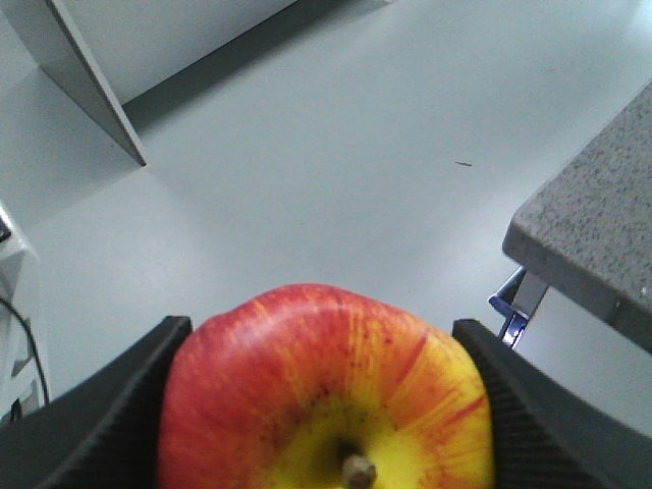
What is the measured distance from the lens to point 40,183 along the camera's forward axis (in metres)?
1.576

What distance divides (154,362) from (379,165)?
4.530 ft

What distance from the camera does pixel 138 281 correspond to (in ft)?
4.284

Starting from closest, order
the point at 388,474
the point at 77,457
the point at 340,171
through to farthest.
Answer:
the point at 77,457 → the point at 388,474 → the point at 340,171

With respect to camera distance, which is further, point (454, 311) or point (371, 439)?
point (454, 311)

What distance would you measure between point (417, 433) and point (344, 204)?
1290 mm

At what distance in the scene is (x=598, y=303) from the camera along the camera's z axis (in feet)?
1.051

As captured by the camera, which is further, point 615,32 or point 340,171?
point 615,32

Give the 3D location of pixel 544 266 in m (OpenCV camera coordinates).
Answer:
(0.149, 0.027, 0.339)

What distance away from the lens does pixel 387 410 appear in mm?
91

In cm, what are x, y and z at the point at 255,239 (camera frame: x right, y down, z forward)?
(-18.2, 3.4, 134.1)

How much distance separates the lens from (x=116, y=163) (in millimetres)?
1590

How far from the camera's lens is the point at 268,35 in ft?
6.237

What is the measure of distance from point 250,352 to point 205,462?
0.019 meters

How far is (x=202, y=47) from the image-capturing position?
1.813 metres

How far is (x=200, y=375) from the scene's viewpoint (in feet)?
0.297

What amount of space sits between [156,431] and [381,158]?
140.4 centimetres

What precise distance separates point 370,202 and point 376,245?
143 millimetres

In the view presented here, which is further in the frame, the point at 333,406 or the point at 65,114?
the point at 65,114

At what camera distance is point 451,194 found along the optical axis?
1.355 meters

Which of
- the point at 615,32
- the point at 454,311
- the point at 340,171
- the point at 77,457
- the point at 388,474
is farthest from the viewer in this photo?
the point at 615,32

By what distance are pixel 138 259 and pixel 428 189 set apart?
0.805 meters

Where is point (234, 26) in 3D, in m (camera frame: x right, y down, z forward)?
(-0.326, -0.741, 1.868)
